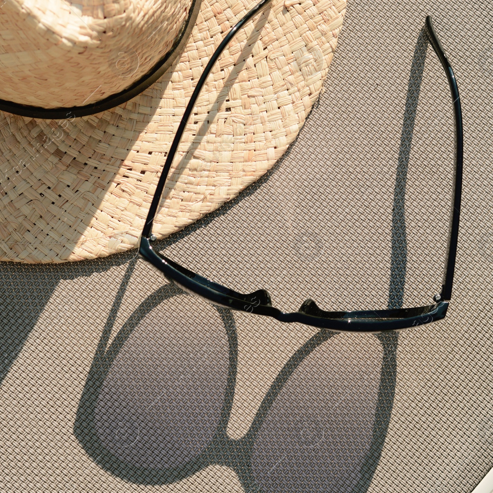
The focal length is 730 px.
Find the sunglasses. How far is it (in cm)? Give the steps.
Location: (308, 306)
Edges: (146, 221), (456, 241)
Size in pixels = √((456 - 146)² + (241 - 221)²) = 311 px
Physical size ≈ 13.8 cm
Depth = focal length · physical size / size in pixels = 730 · 13.8 / 311 = 32.4 cm
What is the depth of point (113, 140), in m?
0.325
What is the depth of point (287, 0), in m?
0.334
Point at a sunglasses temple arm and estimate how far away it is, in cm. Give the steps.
Location: (456, 162)
Edges: (429, 18), (449, 299)
Size in pixels = √((449 - 429)² + (299 - 18)²) = 282 px
Physical size ≈ 13.4 cm
Depth = focal length · physical size / size in pixels = 730 · 13.4 / 282 = 34.7 cm
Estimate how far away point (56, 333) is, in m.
0.361
